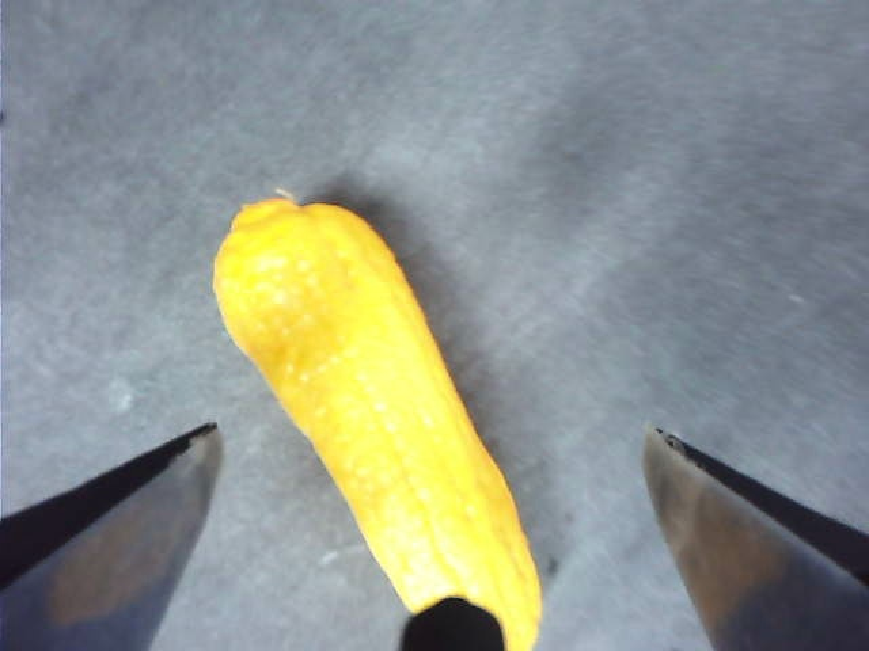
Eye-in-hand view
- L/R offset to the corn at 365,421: left: 1.9 centimetres
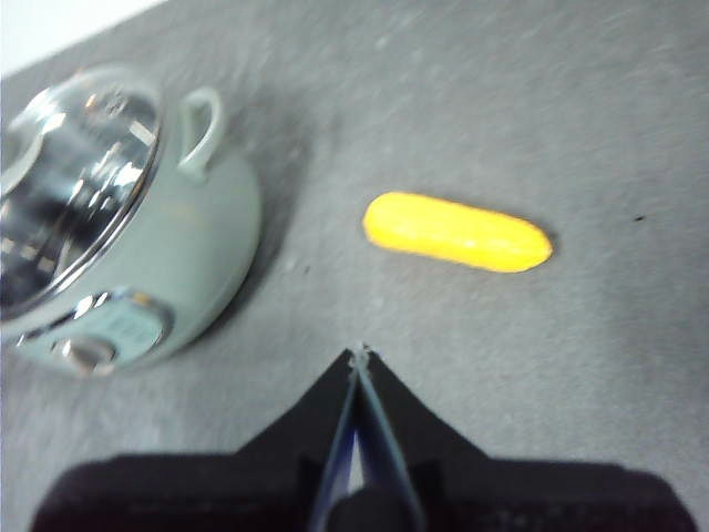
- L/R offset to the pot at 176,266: left: 13.5 centimetres
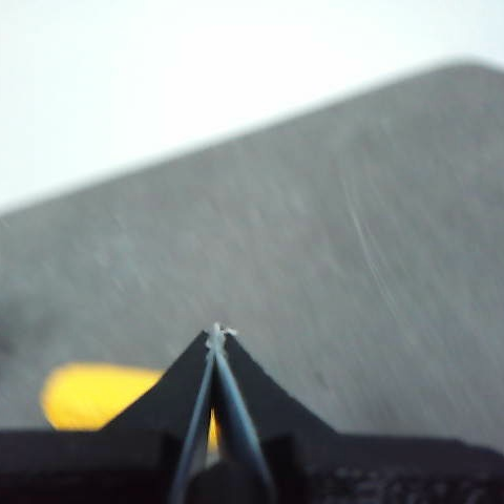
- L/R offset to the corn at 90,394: left: 8.3 centimetres
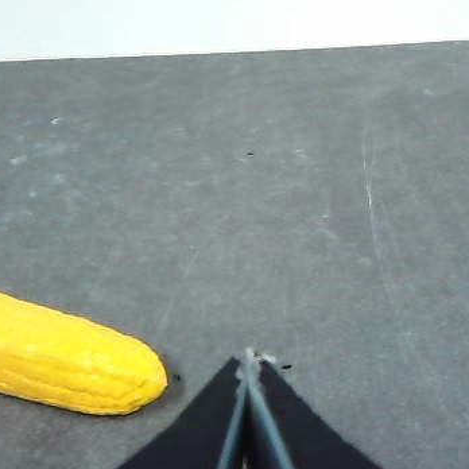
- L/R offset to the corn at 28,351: left: 9.6 centimetres
